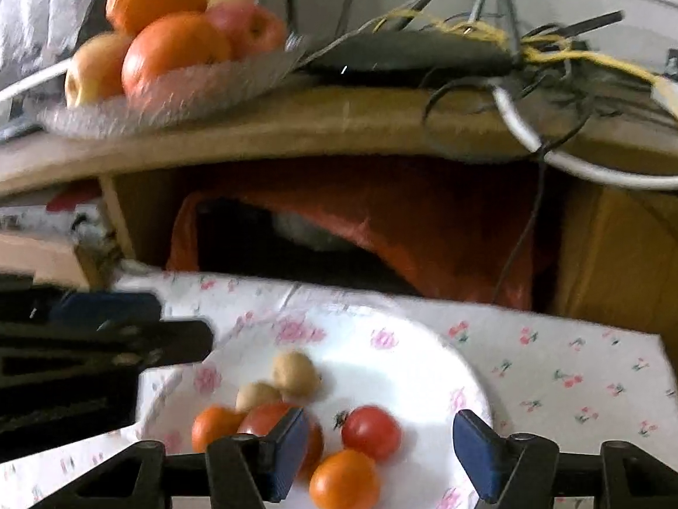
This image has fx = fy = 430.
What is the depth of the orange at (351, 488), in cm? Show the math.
Actual size ≈ 3.1 cm
Endpoints: (319, 465), (375, 505)
Apparent size = sqrt((375 - 319)^2 + (505 - 465)^2) = 69 px
Depth = focal length * actual size / apparent size = 430 * 3.1 / 69 = 19.3 cm
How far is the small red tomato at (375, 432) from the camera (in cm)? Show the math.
Actual size ≈ 3.0 cm
Endpoints: (345, 419), (400, 444)
Apparent size = sqrt((400 - 345)^2 + (444 - 419)^2) = 60 px
Depth = focal length * actual size / apparent size = 430 * 3.0 / 60 = 21.5 cm
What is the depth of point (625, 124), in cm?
26.1
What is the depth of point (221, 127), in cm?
26.3
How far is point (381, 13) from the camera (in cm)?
51.6
